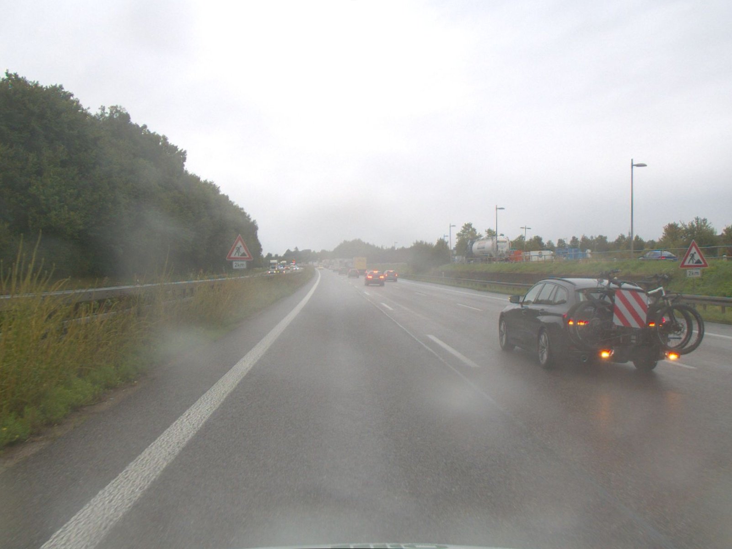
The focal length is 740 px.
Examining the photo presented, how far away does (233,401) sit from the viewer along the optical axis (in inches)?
340

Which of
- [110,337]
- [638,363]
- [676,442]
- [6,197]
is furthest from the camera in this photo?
[6,197]

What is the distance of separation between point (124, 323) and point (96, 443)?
527 centimetres

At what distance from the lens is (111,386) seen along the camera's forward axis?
9569 mm

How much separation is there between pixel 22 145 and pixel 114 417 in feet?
224

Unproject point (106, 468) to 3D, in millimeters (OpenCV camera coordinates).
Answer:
(-2023, 1442, 5731)

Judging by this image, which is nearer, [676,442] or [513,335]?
[676,442]

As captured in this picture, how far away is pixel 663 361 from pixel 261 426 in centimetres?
553

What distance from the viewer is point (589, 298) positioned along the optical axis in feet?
33.0

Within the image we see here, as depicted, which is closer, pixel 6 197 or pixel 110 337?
pixel 110 337

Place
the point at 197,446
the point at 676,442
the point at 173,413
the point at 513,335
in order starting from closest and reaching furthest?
the point at 197,446 < the point at 676,442 < the point at 173,413 < the point at 513,335

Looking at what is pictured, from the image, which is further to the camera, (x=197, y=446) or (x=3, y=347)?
(x=3, y=347)

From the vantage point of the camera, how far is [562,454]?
6.42 meters

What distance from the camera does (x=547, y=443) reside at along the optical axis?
677cm

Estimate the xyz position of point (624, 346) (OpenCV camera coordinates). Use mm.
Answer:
(3457, 913, 9952)

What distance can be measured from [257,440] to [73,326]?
3.65 meters

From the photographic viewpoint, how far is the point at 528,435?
23.2 feet

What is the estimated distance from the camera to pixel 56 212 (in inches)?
2586

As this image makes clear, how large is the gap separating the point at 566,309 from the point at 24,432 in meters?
6.95

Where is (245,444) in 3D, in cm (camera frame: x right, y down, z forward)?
(-107, 144, 655)

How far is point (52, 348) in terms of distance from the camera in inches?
320

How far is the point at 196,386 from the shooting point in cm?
964

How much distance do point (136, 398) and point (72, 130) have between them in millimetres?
72783
